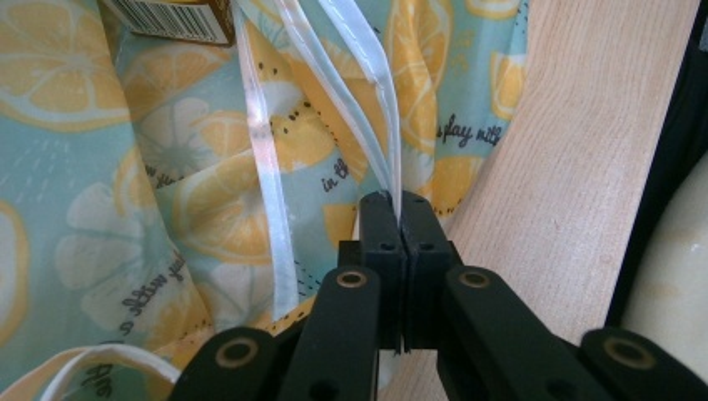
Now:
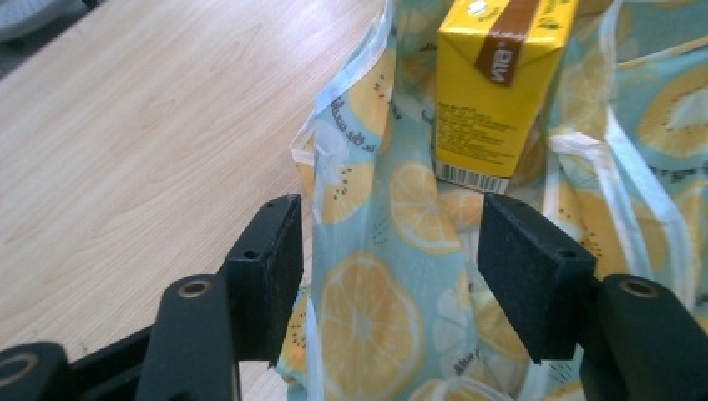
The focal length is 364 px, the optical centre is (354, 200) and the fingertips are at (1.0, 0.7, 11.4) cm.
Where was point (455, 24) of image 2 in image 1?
out of view
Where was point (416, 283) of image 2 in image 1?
[27, 181]
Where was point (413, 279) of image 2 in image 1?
[21, 177]
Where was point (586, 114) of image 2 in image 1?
out of view
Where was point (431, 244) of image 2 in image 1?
[67, 116]
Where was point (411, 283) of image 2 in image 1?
[17, 183]
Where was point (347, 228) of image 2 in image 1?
out of view
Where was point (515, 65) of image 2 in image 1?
out of view
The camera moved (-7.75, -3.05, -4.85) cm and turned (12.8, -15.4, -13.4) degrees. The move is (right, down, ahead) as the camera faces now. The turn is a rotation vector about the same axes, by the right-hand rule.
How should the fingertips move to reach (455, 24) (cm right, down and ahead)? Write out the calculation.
Same point in image 1: out of view, so can't triangulate
Depth ~ 12.4 cm
Right of the camera = (x - centre x) * depth / focal length = (455 - 354) * 12.4 / 364 = 3.4 cm
Down from the camera = (y - centre y) * depth / focal length = (24 - 200) * 12.4 / 364 = -6.0 cm
From the fingertips = (right, down, depth) - fingertips = (3.4, -6.0, 12.4) - (1.0, 0.7, 11.4) = (2.4, -6.7, 1.0) cm
Between the fingers? no
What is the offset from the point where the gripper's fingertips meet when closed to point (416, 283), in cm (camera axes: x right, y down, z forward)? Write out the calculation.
Same point in image 1: (27, 181)
Lens distortion: small
Without the rotation = (27, 181) rotated by (-12.8, 15.4, 13.4) degrees = (175, 206)
Parallax in x = 175 - 416 = -241 px
Pixels from centre = 175 - 354 = -179 px
Depth = (focal length * move right - pixels from centre * move ahead) / parallax = (364 * (-7.75) - (-179) * (-4.85)) / (-241) = (-2821 - 868.15) / (-241) = -3689.15 / (-241) = 15.3 cm
Right of the camera = (x - centre x) * depth / focal length = (416 - 354) * 15.3 / 364 = 2.6 cm
Down from the camera = (y - centre y) * depth / focal length = (283 - 200) * 15.3 / 364 = 3.5 cm
From the fingertips = (right, down, depth) - fingertips = (2.6, 3.5, 15.3) - (1.0, 0.7, 11.4) = (1.6, 2.8, 3.9) cm
Between the fingers? no
